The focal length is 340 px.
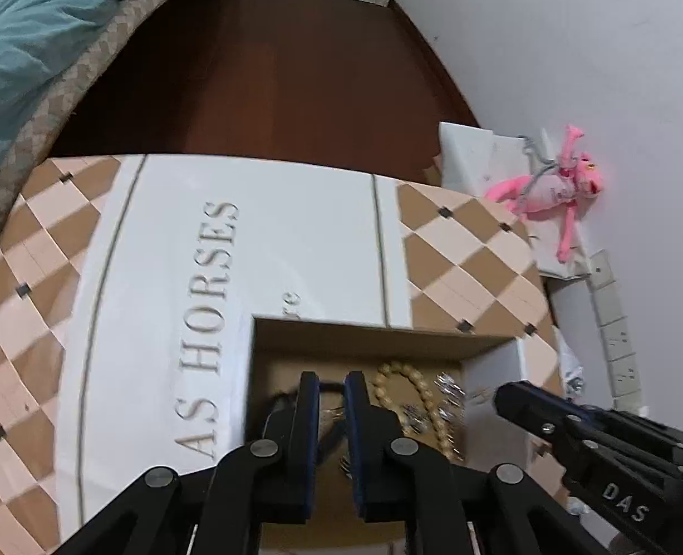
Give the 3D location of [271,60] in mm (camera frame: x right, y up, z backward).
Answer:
(-262, 848, -1116)

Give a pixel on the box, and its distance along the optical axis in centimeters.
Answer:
(364, 340), 20.4 centimeters

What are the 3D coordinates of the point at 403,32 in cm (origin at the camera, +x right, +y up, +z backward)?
(37.1, 140.7, -157.2)

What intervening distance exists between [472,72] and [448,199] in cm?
112.7

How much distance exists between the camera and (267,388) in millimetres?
220

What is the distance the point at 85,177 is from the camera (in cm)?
24.9

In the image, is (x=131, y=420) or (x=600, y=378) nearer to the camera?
(x=131, y=420)

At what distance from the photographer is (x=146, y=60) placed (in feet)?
3.193

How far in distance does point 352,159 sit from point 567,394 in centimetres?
85.9

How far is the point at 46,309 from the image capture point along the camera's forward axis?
19.4cm

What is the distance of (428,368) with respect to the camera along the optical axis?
0.255 meters

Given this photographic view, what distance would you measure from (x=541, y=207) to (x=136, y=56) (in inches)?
59.53

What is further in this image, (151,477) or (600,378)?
(600,378)

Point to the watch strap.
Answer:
(281,404)

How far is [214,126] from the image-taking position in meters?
0.896

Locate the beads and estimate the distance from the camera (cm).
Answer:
[409, 387], 24.7 cm

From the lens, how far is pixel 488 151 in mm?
812

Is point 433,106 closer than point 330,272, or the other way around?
point 330,272

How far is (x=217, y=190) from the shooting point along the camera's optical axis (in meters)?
0.279

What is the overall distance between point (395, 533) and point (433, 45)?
5.930ft
